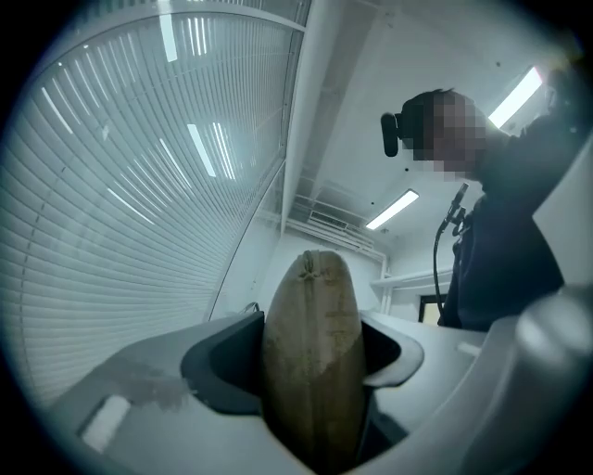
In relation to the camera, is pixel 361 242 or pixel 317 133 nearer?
pixel 317 133

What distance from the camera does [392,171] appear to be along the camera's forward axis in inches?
82.85

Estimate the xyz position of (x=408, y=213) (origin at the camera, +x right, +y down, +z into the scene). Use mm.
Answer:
(2495, -590, 2747)

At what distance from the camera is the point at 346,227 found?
3.29 m

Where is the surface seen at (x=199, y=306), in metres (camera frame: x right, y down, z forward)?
(-0.586, 0.393, 0.668)

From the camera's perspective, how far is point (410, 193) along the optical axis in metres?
1.71

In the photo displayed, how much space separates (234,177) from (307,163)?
2.32m

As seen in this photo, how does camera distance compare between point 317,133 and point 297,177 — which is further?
point 297,177

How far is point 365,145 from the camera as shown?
6.212 feet

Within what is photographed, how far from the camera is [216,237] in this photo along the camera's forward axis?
0.69m

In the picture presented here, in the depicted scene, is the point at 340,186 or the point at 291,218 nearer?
the point at 340,186

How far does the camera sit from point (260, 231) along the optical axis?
1.55 meters

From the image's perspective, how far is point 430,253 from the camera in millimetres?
2460

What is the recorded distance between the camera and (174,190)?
34.1cm

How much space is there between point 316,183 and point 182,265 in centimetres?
297.9

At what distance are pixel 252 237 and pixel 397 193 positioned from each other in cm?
285.4

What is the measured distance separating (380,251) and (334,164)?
8.781 ft
